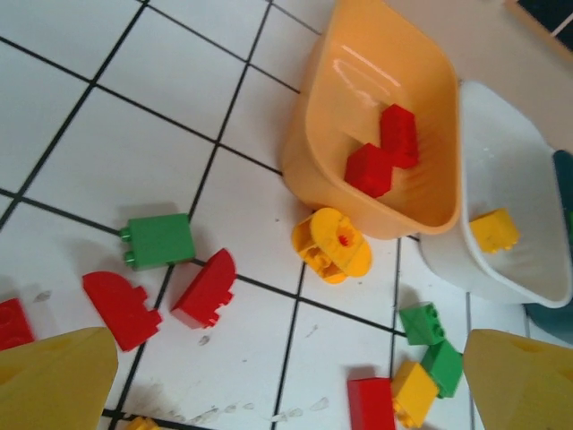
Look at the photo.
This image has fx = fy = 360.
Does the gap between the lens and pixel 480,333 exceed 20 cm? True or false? False.
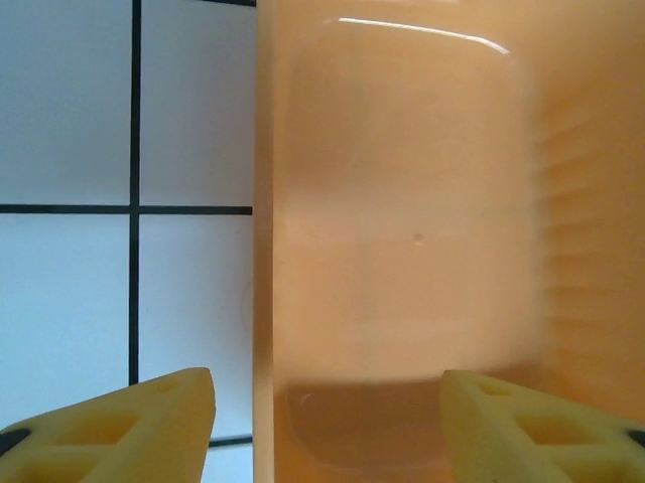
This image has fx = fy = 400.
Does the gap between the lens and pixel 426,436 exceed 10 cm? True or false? True.
